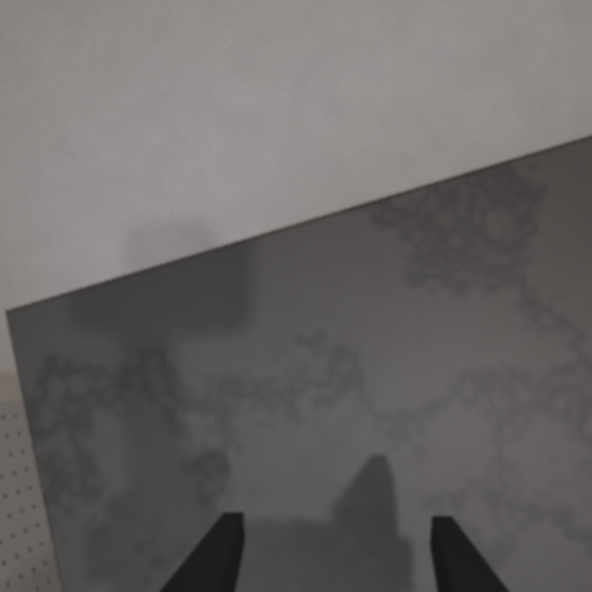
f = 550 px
- Depth to pixel <412, 344>, please.
1: 12.3 centimetres
2: 22.2 centimetres
- 2
- Estimate how far from the lens pixel <489, 38> is.
1: 105.5 centimetres
2: 203.7 centimetres
- 1
- What's the depth of pixel <182, 281> in this frame?
1: 39.8 centimetres
2: 24.0 centimetres
- 2
- What's farther from the viewpoint: pixel <284, 503> or pixel <503, 47>?
1: pixel <503, 47>
2: pixel <284, 503>
- 1
- Which of these is closer to the viewer: pixel <440, 290> or pixel <466, 104>?
1: pixel <440, 290>
2: pixel <466, 104>
- 1
